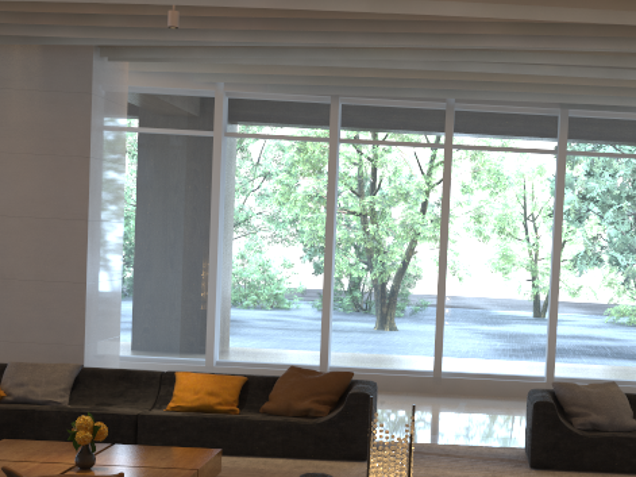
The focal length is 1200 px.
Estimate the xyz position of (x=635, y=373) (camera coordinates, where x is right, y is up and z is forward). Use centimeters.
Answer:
(389, -165, 1434)

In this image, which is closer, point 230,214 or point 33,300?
point 33,300

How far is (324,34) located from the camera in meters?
10.6

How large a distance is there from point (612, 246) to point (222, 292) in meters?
4.81

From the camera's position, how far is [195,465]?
8330 mm

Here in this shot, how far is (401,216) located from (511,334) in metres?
1.97

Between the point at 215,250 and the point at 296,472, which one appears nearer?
the point at 296,472

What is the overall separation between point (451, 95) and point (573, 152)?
66.8 inches

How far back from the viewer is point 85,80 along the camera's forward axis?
12.4 m

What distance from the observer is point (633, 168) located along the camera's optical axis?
1434 centimetres

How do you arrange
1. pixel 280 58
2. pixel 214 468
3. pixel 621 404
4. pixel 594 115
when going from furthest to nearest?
pixel 594 115 > pixel 280 58 > pixel 621 404 > pixel 214 468

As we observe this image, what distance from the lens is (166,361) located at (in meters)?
14.9

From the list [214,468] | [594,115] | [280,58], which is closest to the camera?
[214,468]

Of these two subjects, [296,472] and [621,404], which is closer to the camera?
[296,472]

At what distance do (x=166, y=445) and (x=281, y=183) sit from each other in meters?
5.54

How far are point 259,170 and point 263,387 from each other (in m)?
4.84

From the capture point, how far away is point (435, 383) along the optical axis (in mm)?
14412

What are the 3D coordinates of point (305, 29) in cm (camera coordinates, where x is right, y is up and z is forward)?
(-9, 178, 1051)

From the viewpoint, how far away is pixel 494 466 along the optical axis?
31.7ft

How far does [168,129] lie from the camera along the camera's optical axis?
1495 centimetres

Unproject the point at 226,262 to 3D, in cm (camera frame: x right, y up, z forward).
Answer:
(-110, -30, 1494)

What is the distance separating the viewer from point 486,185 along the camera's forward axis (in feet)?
47.8

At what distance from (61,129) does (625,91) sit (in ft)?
19.9
